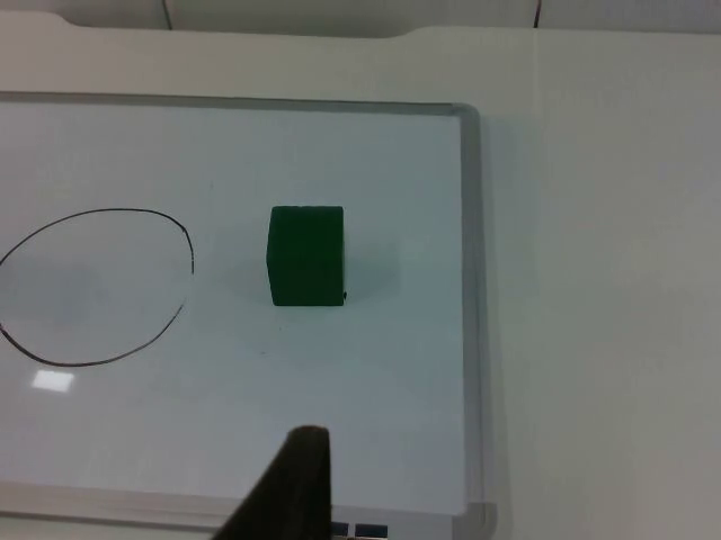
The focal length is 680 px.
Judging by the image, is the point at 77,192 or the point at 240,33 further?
the point at 240,33

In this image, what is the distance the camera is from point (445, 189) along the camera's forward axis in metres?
0.541

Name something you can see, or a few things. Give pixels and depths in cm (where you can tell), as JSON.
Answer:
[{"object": "ring", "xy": [97, 287]}, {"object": "green cube", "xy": [306, 257], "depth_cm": 43.1}]

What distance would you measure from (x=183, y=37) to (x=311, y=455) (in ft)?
2.247

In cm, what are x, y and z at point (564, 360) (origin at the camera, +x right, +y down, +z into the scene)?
(13.1, 4.6, 44.1)

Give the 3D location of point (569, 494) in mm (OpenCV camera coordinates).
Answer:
(117, 114, 385)

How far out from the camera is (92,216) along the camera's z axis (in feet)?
1.751

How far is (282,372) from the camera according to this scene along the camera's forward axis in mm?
436

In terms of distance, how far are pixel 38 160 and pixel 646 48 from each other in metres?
0.559

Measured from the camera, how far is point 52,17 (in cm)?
74.1

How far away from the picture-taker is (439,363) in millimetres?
437

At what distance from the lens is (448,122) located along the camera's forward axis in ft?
1.949

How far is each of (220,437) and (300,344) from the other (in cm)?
7.9

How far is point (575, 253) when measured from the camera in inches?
19.62

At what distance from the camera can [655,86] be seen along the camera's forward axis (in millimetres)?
620

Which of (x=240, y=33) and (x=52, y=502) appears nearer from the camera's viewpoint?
(x=52, y=502)

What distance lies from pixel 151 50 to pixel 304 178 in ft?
0.854

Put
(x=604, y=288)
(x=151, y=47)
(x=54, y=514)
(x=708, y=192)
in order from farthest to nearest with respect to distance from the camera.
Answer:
(x=151, y=47) > (x=708, y=192) > (x=604, y=288) > (x=54, y=514)
